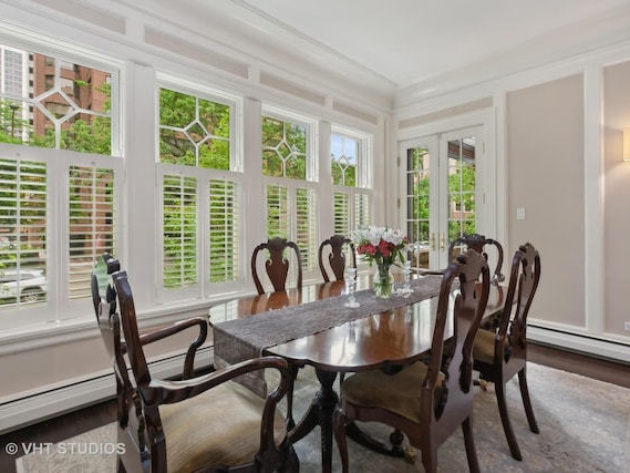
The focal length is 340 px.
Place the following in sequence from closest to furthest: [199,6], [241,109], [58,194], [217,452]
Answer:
[217,452] < [58,194] < [199,6] < [241,109]

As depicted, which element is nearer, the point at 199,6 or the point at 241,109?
the point at 199,6

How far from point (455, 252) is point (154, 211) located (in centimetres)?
313

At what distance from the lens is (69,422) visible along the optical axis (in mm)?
2197

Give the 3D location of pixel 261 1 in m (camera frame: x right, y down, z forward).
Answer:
(-0.42, -1.87, 2.75)

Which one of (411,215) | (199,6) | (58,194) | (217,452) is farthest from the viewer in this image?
(411,215)

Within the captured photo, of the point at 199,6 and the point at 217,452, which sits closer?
the point at 217,452

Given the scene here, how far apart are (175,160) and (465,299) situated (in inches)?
98.0

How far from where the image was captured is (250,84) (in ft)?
10.6

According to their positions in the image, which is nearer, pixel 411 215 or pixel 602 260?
pixel 602 260

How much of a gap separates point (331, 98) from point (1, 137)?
117 inches

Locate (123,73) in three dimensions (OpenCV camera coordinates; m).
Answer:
(-1.40, -1.20, 2.56)

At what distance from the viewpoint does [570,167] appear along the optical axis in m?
3.27

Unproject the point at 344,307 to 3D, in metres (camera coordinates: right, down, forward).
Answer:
(0.17, 0.40, 1.94)

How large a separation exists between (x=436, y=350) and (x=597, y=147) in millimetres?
3070

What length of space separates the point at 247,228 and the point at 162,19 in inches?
69.9

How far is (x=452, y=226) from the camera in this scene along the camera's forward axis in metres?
4.19

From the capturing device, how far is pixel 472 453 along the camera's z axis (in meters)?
1.49

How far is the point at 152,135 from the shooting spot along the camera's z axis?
8.76 ft

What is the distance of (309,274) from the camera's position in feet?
12.4

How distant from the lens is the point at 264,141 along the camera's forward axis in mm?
3457

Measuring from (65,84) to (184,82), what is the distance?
32.8 inches

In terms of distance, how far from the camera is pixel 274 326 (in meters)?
1.61
